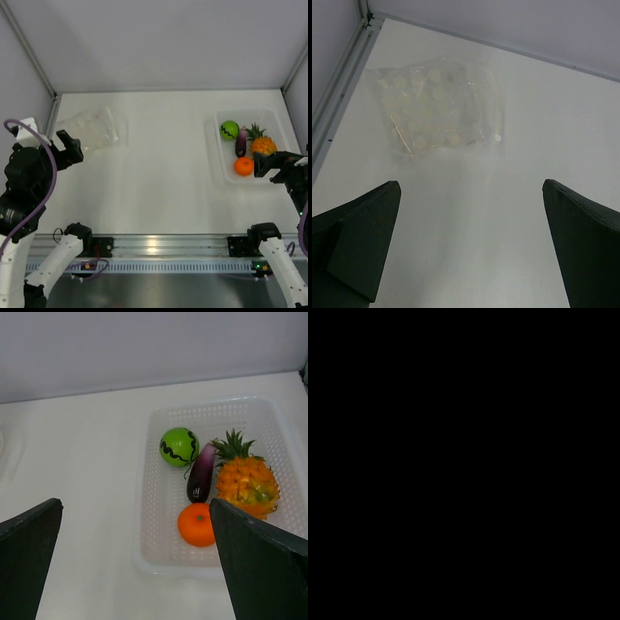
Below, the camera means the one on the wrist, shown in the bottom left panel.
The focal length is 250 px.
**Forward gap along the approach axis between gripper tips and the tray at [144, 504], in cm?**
About 14.7 cm

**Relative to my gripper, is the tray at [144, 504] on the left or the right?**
Right

